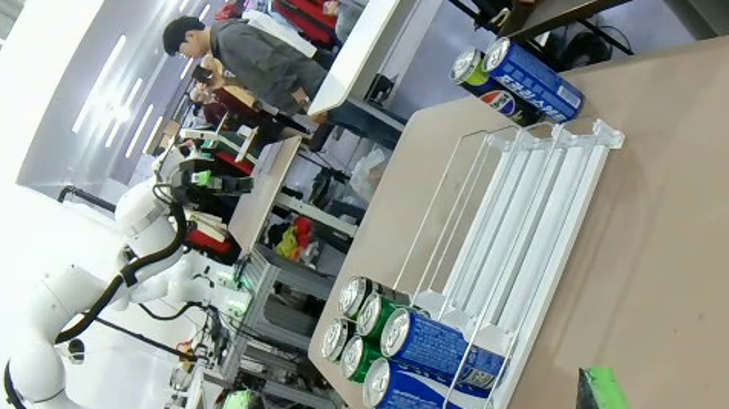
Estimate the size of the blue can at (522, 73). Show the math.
Real span ≈ 13.8 cm
Endpoints: (490, 49), (577, 114)
Span in pixels = √((577 − 490)² + (114 − 49)²) = 109 px
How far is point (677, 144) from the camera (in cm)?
52.1
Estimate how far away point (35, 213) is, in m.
3.048
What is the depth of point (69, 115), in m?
3.550
